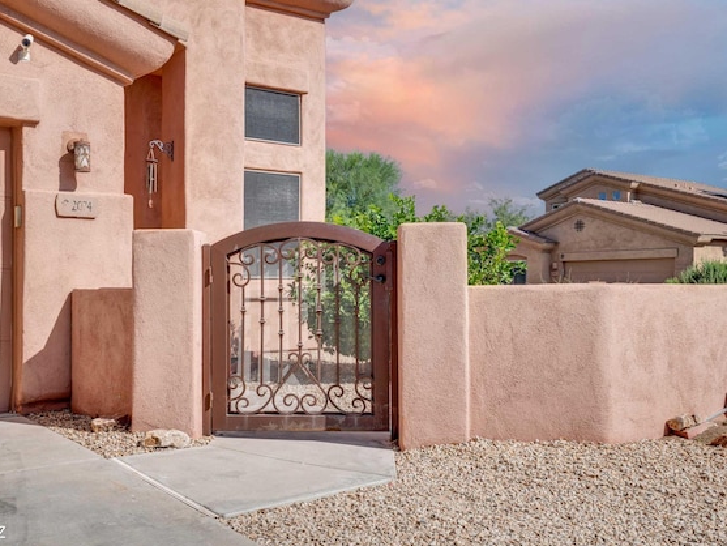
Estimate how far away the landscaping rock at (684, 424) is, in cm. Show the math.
Edges: (665, 428), (698, 419)
True span: about 31.3 cm
Apparent span = sqrt((698 - 665)^2 + (428 - 419)^2) = 34 px
Focal length: about 660 px
Depth = focal length * true span / apparent span = 660 * 31.3 / 34 = 607.6 cm
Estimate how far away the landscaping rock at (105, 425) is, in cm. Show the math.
Edges: (90, 424), (120, 424)
True span: about 27.4 cm
Apparent span = 120 - 90 = 30 px
Depth = focal length * true span / apparent span = 660 * 27.4 / 30 = 602.8 cm
